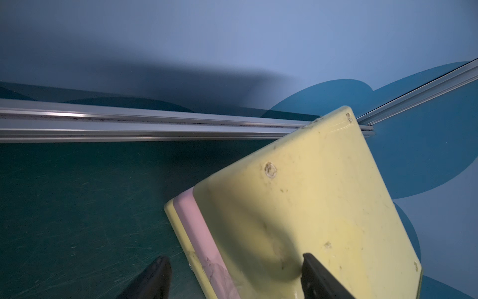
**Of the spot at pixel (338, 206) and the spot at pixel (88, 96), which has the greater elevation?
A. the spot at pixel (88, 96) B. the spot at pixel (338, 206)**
B.

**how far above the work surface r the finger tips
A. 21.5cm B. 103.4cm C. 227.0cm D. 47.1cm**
A.

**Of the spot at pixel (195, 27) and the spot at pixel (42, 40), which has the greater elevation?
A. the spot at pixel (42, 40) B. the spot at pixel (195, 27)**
B.

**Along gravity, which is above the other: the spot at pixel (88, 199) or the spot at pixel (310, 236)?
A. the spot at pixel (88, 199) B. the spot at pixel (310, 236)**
B.

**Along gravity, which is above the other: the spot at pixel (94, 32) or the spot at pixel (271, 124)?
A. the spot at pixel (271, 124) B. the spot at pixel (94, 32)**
B.

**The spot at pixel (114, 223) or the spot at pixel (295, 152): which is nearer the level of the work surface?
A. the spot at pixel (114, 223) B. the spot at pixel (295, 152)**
A.

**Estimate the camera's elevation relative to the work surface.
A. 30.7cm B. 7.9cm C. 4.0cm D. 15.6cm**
A.

